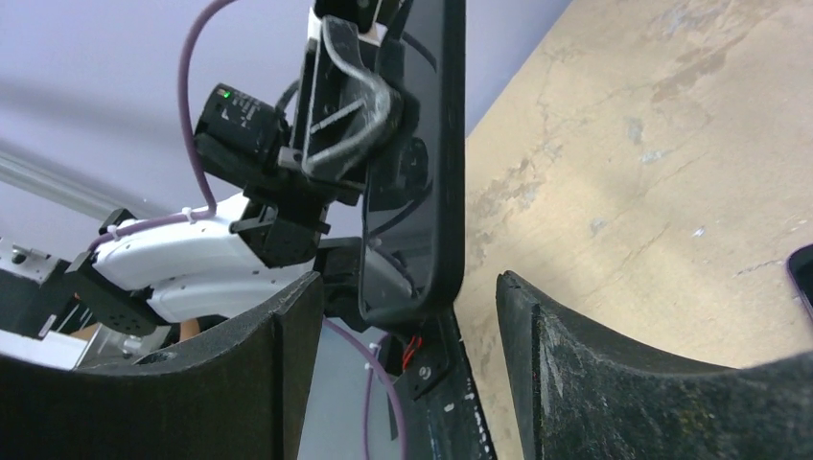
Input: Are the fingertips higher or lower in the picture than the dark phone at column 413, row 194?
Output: lower
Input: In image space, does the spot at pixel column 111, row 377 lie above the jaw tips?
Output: no
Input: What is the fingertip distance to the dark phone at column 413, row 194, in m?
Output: around 0.031 m
